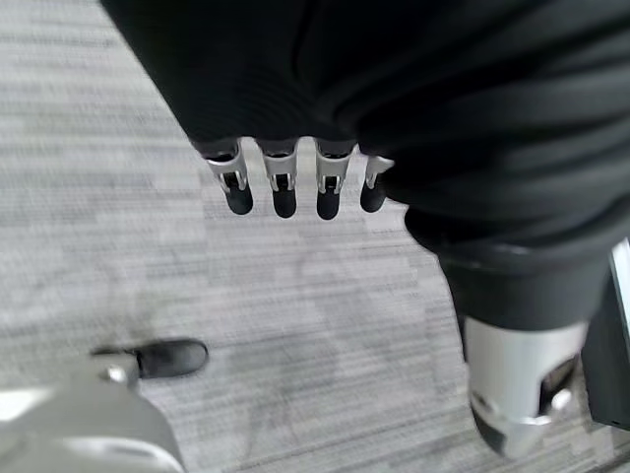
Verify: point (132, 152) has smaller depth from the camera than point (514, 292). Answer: No.
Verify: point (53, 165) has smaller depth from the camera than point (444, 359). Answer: Yes.
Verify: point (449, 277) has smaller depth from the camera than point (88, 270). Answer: Yes.
